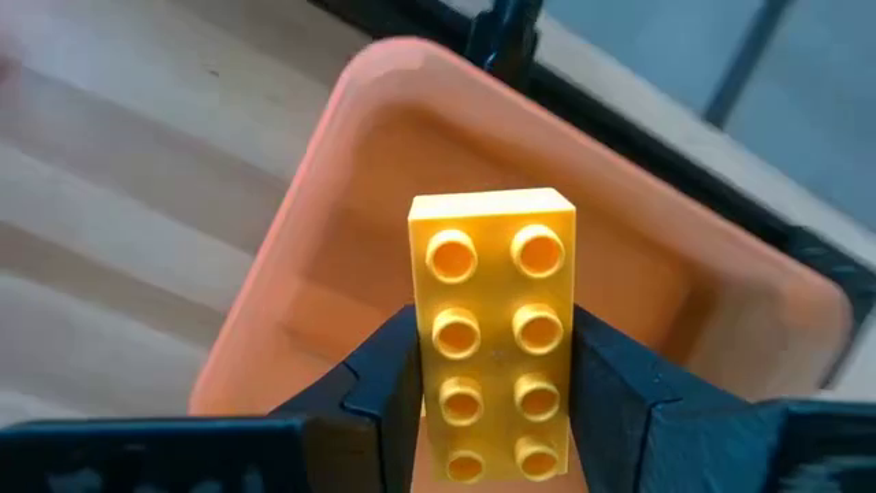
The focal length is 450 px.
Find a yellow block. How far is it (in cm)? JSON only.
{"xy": [490, 237], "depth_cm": 8.3}
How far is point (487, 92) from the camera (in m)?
0.125
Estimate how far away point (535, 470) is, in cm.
9.4
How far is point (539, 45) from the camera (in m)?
0.179
